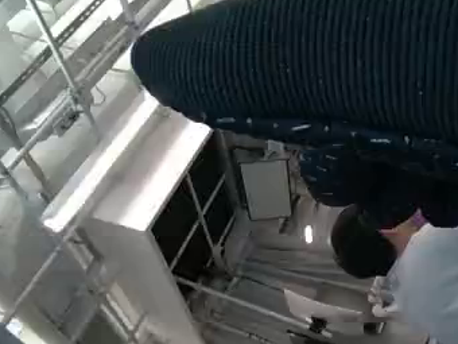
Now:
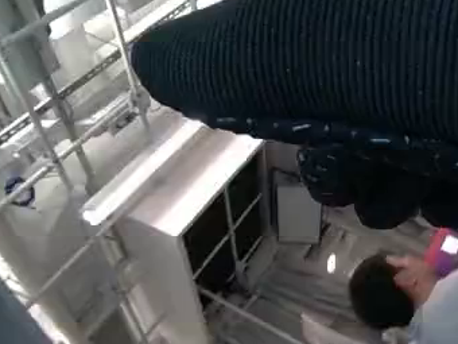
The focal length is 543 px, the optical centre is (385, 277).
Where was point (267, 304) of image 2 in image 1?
[249, 284]
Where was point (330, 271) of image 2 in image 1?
[308, 242]
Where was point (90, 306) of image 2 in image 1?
[71, 312]
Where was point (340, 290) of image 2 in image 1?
[320, 260]
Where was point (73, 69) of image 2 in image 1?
[5, 73]
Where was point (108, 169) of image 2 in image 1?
[61, 172]
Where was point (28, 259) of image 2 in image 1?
out of view
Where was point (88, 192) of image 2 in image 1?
[45, 199]
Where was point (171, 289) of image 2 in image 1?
[149, 283]
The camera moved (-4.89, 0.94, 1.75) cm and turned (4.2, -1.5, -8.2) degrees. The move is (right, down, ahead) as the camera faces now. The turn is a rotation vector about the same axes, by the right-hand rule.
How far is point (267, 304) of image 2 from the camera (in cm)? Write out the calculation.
In image 1: (249, 284)
Lens distortion: small
Without the rotation = (249, 284) rotated by (-4.2, 1.5, 8.2) degrees = (261, 305)
Disparity in x = 261 - 267 = -6 px, too small to triangulate
Depth ≈ 490.2 cm
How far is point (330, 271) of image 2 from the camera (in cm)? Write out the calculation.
In image 1: (308, 242)
Lens distortion: small
Without the rotation = (308, 242) rotated by (-4.2, 1.5, 8.2) degrees = (326, 272)
Disparity in x = 326 - 330 = -4 px, too small to triangulate
Depth ≈ 521.0 cm
